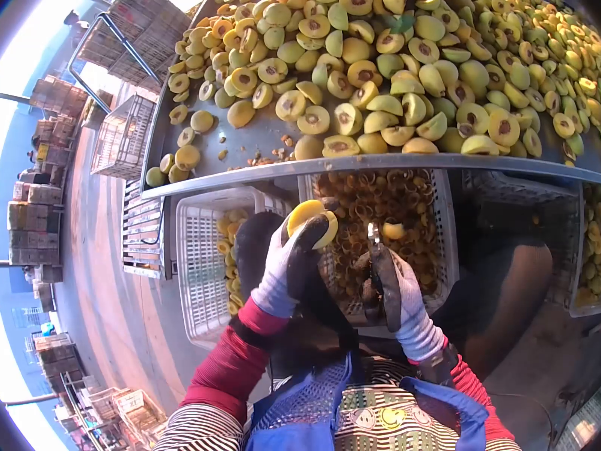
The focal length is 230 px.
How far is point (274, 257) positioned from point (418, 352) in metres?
0.23

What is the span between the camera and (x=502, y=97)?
0.25 meters

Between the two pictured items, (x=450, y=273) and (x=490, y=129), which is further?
(x=450, y=273)

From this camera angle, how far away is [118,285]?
1.44 m

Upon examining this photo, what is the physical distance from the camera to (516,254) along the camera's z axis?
225 millimetres

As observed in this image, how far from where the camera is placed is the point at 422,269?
56.9 centimetres

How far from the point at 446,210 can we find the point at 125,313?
216.4cm

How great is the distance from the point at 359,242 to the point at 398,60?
1.611 ft

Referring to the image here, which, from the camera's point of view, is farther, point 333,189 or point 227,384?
point 333,189

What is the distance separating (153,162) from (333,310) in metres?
0.63

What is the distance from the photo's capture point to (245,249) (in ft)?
1.35

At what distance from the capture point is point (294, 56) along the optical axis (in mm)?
385

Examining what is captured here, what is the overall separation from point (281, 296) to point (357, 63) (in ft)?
1.37

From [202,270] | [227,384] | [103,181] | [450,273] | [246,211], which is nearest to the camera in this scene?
[227,384]

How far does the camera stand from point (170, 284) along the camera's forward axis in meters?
1.24

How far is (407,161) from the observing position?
305 mm

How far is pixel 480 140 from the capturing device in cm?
24.8

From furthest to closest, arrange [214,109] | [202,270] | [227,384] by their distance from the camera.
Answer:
[202,270], [214,109], [227,384]

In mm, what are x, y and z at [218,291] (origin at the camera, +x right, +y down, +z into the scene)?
(-343, 273, 890)

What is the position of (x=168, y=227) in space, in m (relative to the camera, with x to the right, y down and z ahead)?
(-0.613, 0.006, 0.945)

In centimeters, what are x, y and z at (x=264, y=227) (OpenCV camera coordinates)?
(-6.4, 0.3, 41.1)

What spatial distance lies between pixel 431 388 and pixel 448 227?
1.170 ft
